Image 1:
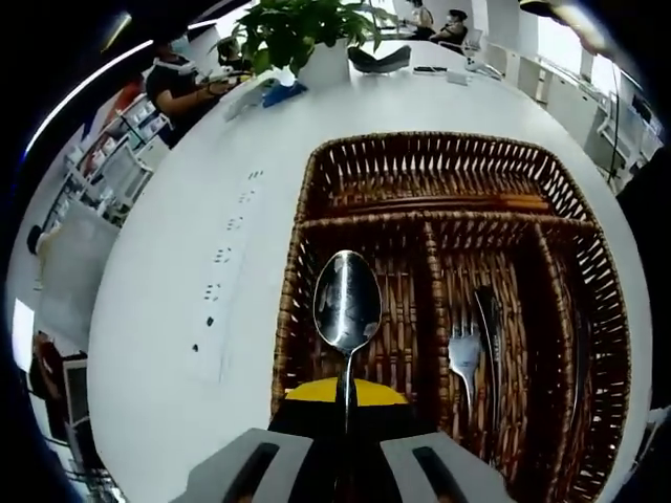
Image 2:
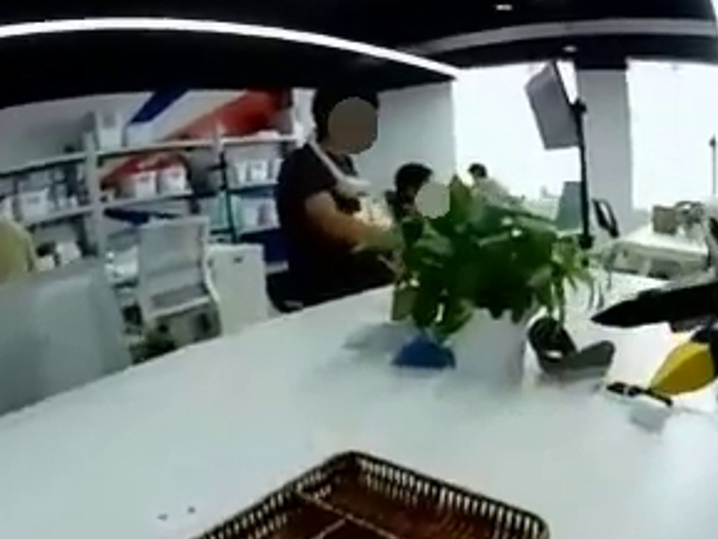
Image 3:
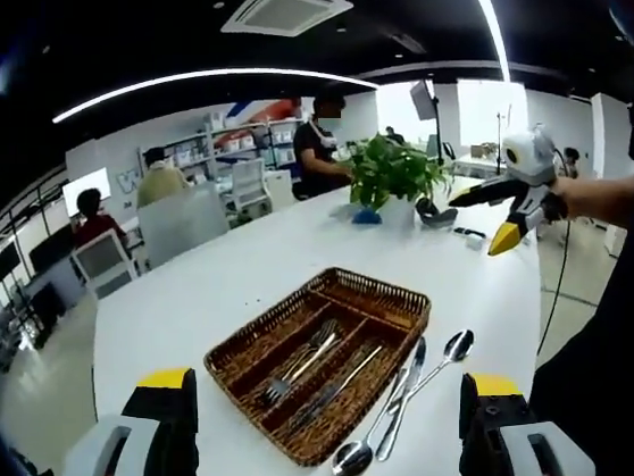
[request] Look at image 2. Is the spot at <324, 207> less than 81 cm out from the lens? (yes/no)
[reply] no
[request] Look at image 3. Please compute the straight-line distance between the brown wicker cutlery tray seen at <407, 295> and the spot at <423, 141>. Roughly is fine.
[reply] 487 cm
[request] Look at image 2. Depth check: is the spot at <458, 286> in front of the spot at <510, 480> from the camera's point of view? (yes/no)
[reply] no
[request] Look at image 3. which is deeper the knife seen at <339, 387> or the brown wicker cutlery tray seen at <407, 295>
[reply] the brown wicker cutlery tray
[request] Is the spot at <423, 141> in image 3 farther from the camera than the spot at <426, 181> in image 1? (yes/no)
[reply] yes
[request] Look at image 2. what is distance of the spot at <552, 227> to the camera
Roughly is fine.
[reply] 78 cm
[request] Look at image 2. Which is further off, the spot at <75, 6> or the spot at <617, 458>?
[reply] the spot at <75, 6>
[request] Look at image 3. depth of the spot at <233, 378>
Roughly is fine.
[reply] 30 cm
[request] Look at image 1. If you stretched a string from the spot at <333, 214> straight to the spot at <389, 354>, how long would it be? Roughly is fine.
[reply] 12 cm
